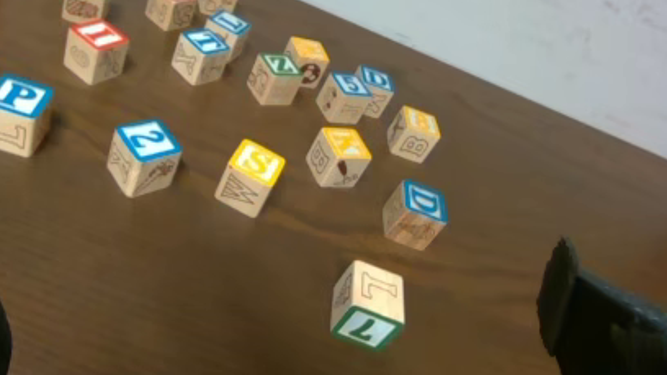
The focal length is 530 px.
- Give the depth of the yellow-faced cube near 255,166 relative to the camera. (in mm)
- 319 millimetres
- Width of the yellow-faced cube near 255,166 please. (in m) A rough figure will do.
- 0.03 metres
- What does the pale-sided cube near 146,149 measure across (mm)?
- 45 millimetres
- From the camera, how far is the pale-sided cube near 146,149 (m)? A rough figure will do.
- 0.30 metres
